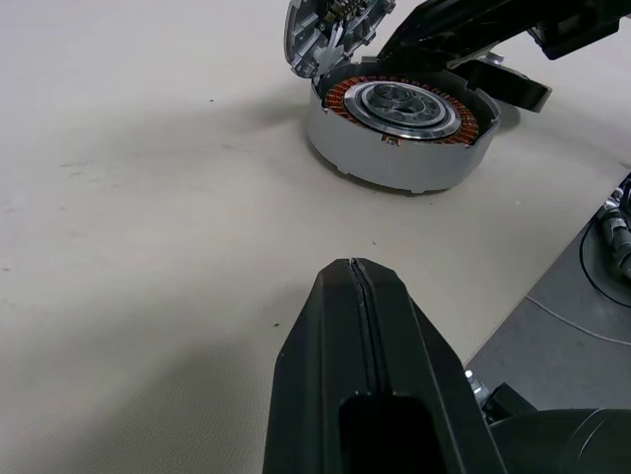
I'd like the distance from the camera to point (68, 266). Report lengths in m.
0.134 m
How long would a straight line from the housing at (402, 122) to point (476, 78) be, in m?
0.077 m
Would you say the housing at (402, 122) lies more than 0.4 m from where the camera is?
no
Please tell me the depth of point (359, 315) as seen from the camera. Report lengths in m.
0.069 m
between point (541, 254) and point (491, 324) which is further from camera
point (541, 254)
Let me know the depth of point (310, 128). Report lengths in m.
0.196 m
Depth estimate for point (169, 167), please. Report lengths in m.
0.178 m
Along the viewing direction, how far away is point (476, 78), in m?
0.227 m
